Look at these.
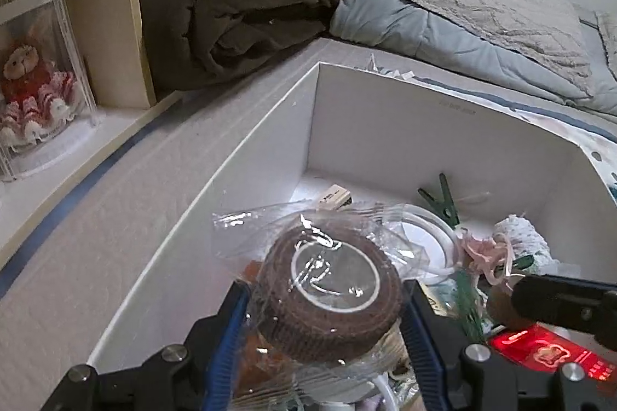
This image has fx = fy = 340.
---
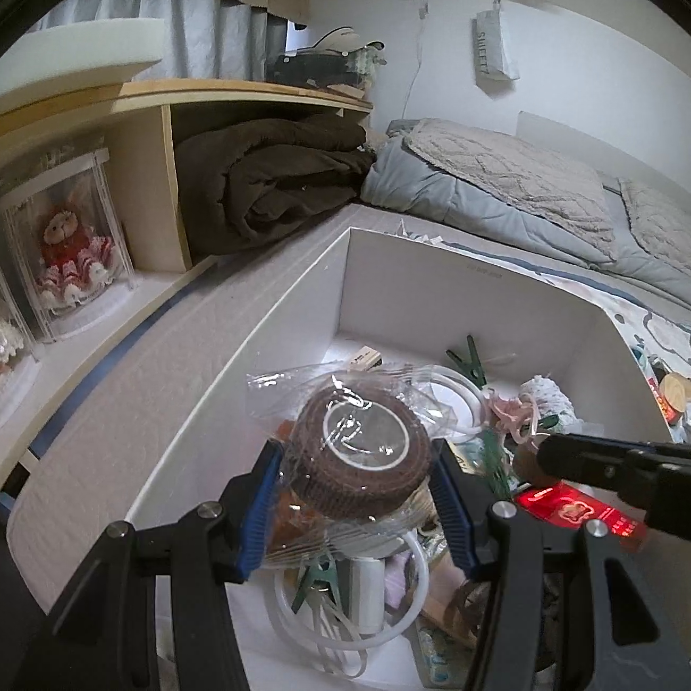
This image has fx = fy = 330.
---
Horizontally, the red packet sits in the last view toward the right.
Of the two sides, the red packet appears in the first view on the right.
